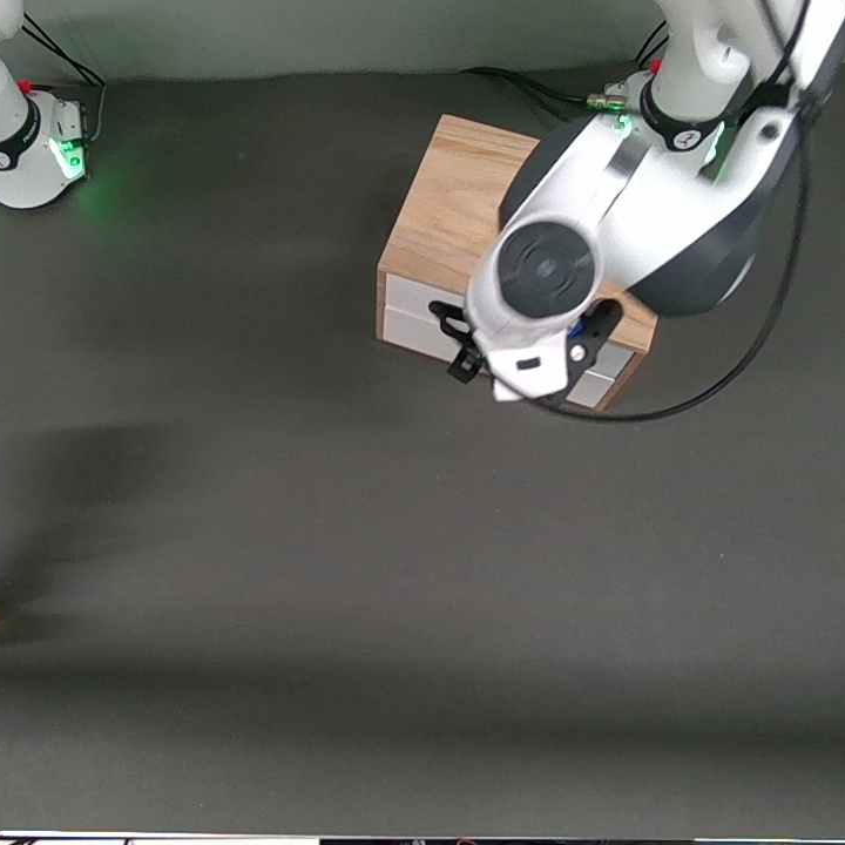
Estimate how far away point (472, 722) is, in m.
0.968
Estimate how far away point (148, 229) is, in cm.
124.1
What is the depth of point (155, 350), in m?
1.167
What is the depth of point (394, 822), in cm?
92.9
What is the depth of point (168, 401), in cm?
113.6
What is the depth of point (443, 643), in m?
1.000
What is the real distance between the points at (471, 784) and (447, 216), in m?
0.709
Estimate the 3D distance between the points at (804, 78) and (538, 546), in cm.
65.1
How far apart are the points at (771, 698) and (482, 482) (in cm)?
44.1
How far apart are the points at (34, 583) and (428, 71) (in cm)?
104.7
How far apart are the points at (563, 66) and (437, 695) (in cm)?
105.7
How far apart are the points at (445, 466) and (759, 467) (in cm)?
43.2
